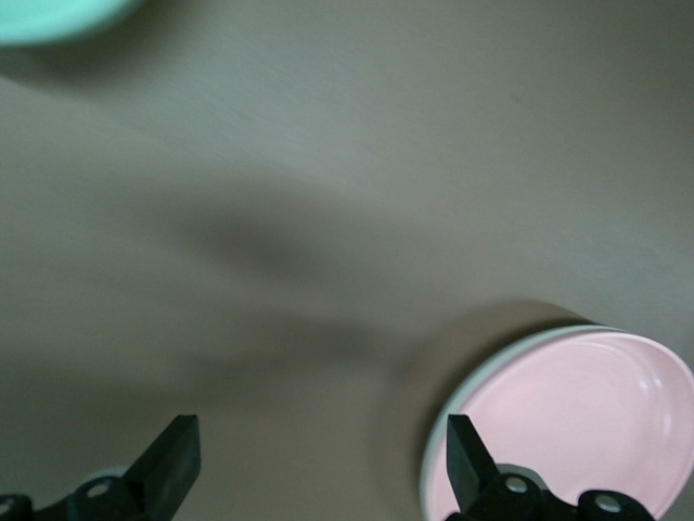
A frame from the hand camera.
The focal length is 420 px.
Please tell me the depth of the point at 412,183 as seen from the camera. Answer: About 24 centimetres.
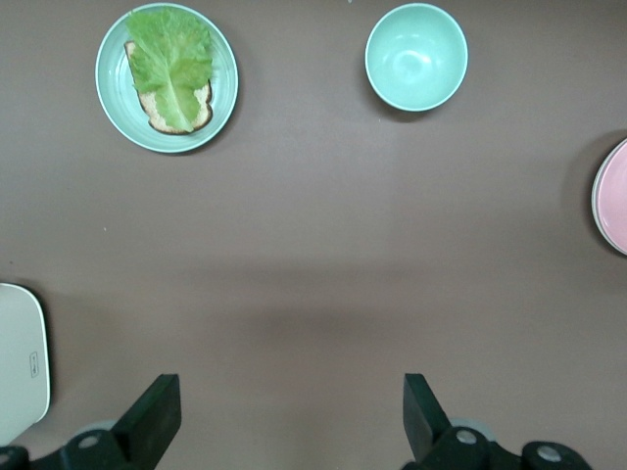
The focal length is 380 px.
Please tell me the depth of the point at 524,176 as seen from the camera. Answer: About 56 centimetres.
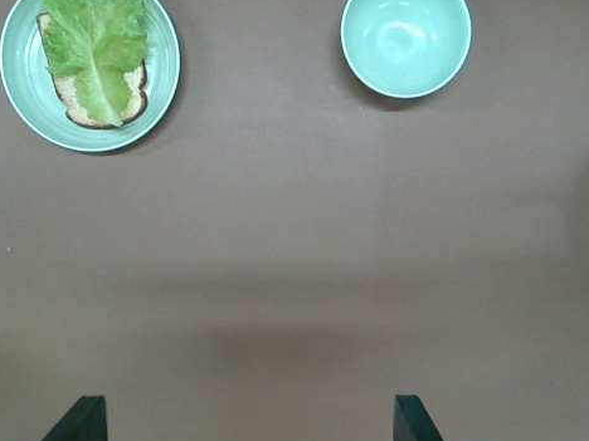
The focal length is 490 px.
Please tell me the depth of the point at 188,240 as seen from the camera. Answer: About 57 centimetres.
